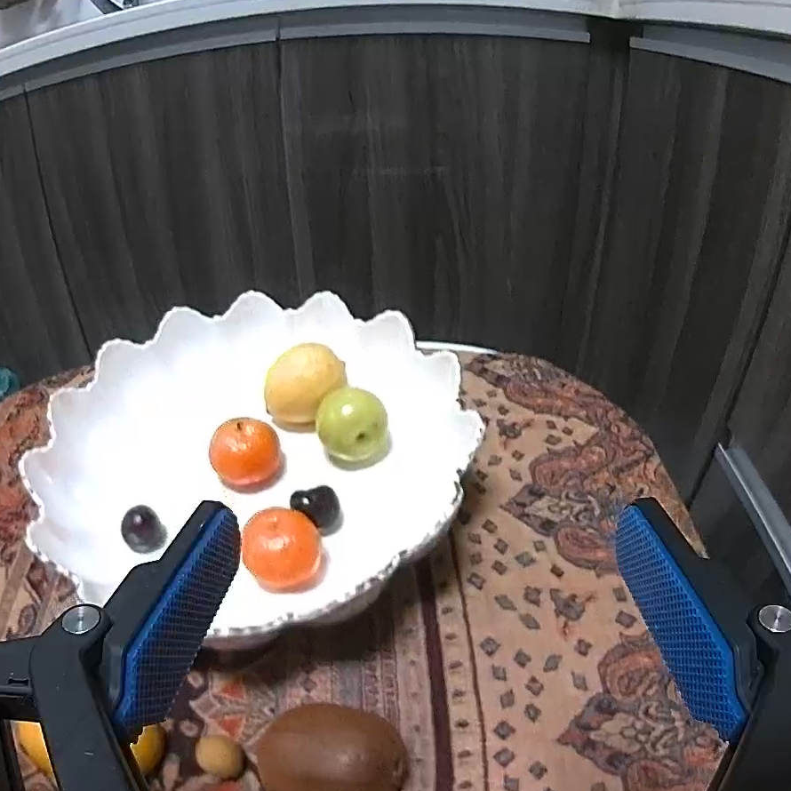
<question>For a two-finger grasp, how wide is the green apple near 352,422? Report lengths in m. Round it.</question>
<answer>About 0.05m across.</answer>
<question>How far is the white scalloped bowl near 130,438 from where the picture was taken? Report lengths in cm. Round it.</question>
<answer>The camera is 35cm from the white scalloped bowl near 130,438.</answer>
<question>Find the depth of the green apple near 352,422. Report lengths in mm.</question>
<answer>Approximately 337mm.</answer>
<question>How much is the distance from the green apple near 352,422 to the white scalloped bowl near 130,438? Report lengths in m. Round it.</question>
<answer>Roughly 0.17m.</answer>
